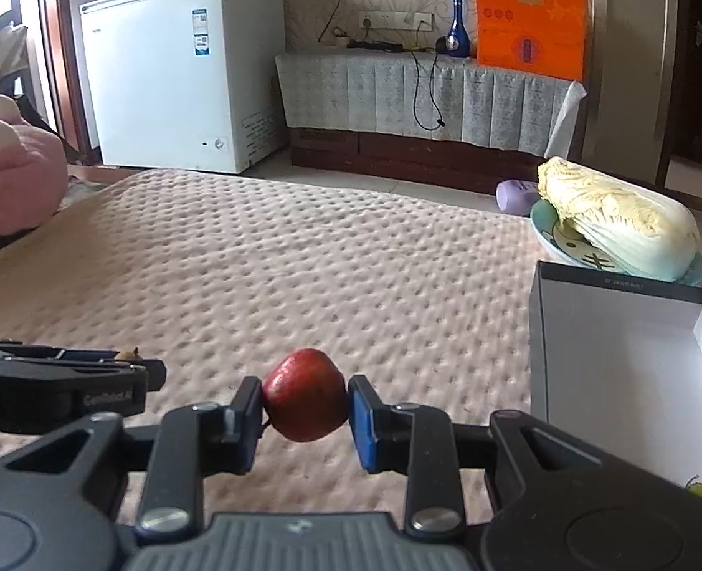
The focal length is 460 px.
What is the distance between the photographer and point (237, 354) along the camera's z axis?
1.074ft

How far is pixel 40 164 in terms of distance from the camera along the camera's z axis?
1.496 ft

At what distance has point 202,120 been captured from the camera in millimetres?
1798

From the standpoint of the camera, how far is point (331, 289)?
15.76 inches

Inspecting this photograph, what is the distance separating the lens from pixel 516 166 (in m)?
1.679

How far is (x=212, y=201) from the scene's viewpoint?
21.92 inches

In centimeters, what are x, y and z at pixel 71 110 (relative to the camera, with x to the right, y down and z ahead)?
(-142.4, -90.7, 194.4)

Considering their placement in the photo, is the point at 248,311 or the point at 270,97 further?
the point at 270,97

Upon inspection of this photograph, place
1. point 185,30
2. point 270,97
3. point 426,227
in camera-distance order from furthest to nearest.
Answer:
point 270,97, point 185,30, point 426,227

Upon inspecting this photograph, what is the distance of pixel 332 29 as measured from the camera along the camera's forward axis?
6.628 feet

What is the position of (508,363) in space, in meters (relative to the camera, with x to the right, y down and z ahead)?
(0.116, 0.056, 0.321)

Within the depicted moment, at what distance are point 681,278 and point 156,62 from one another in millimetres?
1996

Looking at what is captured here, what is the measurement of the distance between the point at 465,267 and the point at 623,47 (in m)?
1.867

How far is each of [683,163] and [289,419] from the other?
3265 millimetres

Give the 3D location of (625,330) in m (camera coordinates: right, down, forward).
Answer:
(0.232, 0.038, 0.339)

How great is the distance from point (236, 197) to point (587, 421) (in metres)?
0.470

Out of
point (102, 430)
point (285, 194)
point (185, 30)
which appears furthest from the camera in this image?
point (185, 30)

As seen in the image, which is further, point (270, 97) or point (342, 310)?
point (270, 97)

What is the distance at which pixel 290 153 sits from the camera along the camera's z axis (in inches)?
79.67

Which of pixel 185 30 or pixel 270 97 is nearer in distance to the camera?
pixel 185 30

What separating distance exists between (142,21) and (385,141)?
117.6 centimetres

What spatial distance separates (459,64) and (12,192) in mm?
1562

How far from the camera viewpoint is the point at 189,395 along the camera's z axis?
0.290 m
